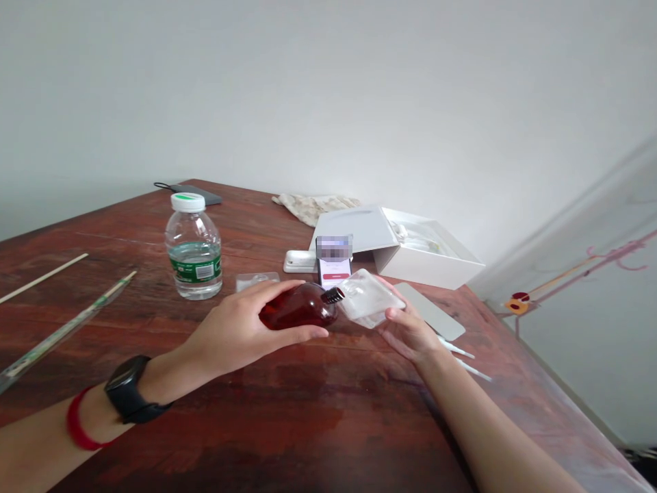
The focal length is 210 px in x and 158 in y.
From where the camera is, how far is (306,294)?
24.5 cm

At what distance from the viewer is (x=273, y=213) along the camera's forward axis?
0.721 metres

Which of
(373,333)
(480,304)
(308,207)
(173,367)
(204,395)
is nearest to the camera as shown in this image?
(173,367)

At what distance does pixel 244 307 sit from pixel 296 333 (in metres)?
0.063

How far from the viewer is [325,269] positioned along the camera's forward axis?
1.430 ft

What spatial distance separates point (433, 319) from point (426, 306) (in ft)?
0.124

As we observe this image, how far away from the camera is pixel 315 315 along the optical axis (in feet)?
0.788

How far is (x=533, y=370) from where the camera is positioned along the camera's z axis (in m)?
0.383

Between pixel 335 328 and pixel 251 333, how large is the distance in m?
0.192

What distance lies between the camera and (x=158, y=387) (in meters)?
0.175

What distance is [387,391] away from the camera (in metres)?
0.290

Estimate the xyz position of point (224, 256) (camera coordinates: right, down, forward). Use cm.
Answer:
(-22.3, 3.0, 46.3)

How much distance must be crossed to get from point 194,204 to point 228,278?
0.722 feet

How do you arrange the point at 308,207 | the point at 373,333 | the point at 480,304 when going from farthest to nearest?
the point at 308,207 → the point at 480,304 → the point at 373,333

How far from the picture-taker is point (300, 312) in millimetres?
242

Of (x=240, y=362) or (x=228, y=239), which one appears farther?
(x=228, y=239)

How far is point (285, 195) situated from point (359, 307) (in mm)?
677

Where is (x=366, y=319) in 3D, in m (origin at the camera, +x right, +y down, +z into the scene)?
(0.051, 0.131, 0.286)

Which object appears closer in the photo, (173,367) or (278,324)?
(173,367)

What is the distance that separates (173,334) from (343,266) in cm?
30.5

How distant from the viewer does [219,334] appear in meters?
0.202

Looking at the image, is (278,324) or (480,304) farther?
(480,304)

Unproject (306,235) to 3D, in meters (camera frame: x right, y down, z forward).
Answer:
(-0.064, -0.044, 0.635)
